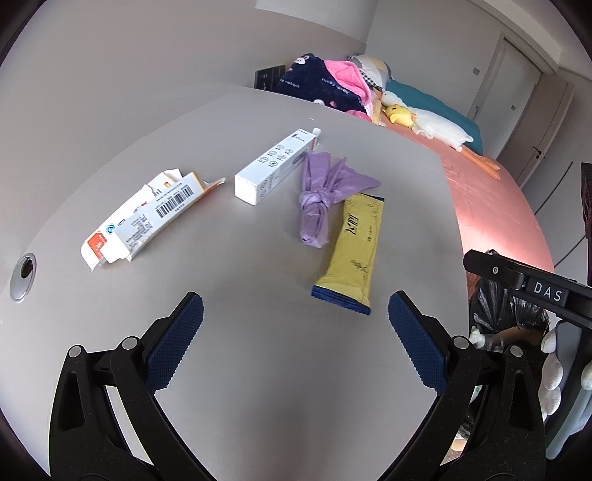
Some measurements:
> Do you know how wide the long white box at pixel (274,167) is? [inches] Digits only.
1.4
> Where in the image do you see a grey table, and how far from the camera (in inches)?
(259,352), 5.6 in
> At which pixel can you see the yellow packet, and how far away, in inches?
(352,252), 7.1 in
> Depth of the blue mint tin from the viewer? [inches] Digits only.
Can't see any blue mint tin.
